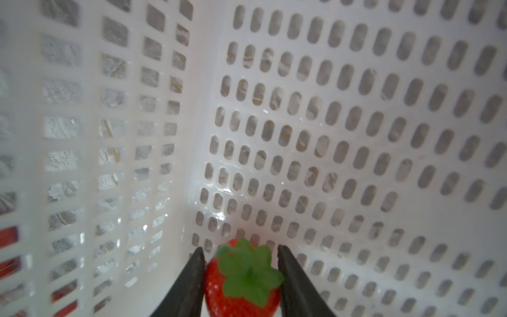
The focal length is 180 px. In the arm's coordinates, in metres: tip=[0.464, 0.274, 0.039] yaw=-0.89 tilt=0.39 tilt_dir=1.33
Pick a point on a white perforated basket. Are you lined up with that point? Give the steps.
White perforated basket: at (305, 124)
Spot straight below the gripper: (244, 257)
Error right in the image ≈ 0.029 m
Error up in the image ≈ 0.066 m
Image right, in the arm's axes = (cos(yaw), sin(yaw)) = (cos(-0.89), sin(-0.89)) = (0.629, -0.777)
Image up, in the arm's axes = (-sin(yaw), cos(yaw)) = (0.777, 0.629)
Move = error right × image right + error up × image up = 0.029 × (0.629, -0.777) + 0.066 × (0.777, 0.629) = (0.070, 0.019) m
New position = tip + move = (0.464, 0.274) + (0.070, 0.019) = (0.534, 0.293) m
Distance to move = √(0.070² + 0.019²) = 0.073 m
Lined up (within 0.02 m)? 0.073 ≥ 0.02, so no
